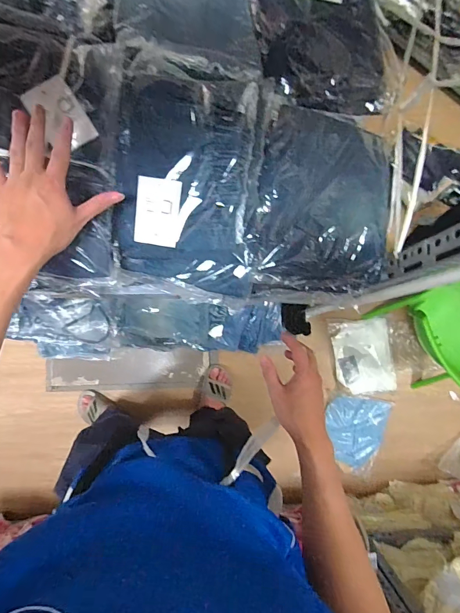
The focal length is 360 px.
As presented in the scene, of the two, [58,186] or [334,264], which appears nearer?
[58,186]

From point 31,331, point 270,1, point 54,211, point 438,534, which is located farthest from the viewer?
point 438,534

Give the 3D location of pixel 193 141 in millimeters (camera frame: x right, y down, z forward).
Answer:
(-50, -224, 492)

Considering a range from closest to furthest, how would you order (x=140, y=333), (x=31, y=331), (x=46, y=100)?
(x=46, y=100) → (x=140, y=333) → (x=31, y=331)

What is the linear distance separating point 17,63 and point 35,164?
15.9cm

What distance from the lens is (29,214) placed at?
0.384m

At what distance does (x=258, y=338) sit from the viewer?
1100mm

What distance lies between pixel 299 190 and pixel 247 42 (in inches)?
11.53

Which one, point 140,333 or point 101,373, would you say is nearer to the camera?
point 140,333

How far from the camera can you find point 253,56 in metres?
0.615

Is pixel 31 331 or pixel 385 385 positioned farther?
pixel 385 385

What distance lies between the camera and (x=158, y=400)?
1.473 meters

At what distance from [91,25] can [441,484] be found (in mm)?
1802

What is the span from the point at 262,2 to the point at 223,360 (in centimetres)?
112.8

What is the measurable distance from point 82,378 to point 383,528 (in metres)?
1.209

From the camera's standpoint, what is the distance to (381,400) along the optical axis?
4.848ft

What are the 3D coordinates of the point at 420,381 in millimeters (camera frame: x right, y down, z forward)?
(805, 316, 1540)

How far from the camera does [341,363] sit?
1.470 meters

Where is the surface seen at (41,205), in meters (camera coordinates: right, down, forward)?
(-0.204, -0.110, 0.394)

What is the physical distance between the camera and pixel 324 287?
23.26 inches

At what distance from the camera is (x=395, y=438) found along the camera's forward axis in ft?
4.913

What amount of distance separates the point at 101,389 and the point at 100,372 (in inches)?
2.77

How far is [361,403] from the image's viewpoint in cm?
147.0
